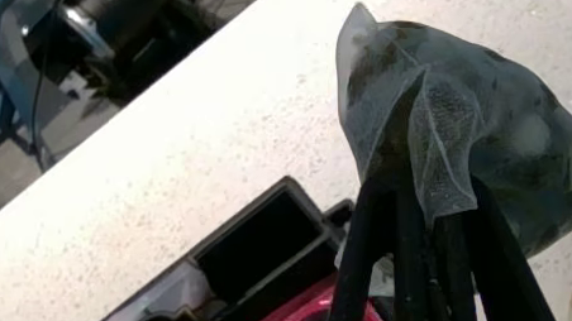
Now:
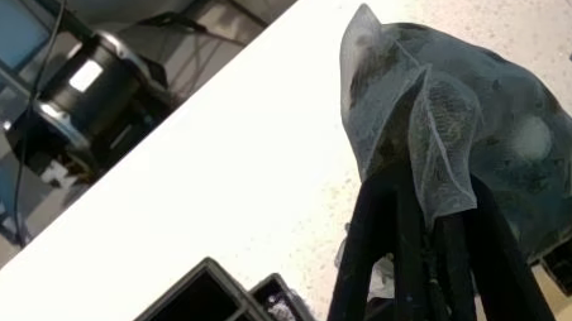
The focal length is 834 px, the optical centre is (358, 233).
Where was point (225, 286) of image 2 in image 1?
[306, 209]
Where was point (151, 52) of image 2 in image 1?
out of view
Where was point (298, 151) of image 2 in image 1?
hidden
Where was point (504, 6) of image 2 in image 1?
out of view
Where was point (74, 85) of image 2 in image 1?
out of view
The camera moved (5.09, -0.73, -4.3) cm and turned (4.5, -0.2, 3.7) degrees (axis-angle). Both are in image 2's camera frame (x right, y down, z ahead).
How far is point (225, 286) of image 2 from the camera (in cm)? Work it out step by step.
Same point in image 1: (306, 209)
Lens distortion: small
Corrected for the turn = (306, 209) rotated by (-4.5, 0.2, -3.7) degrees = (310, 278)
Disparity in x = 310 − 225 = 85 px
Pixels from centre = 310 − 358 = -48 px
Depth = (focal length × move right − pixels from centre × move ahead) ÷ disparity = (834 × 5.09 − (-48) × (-4.3)) ÷ 85 = (4245.06 − 206.4) ÷ 85 = 4038.66 ÷ 85 = 47.5 cm
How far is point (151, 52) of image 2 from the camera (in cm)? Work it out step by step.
Same point in image 1: out of view, so can't triangulate
Depth ≈ 183.1 cm
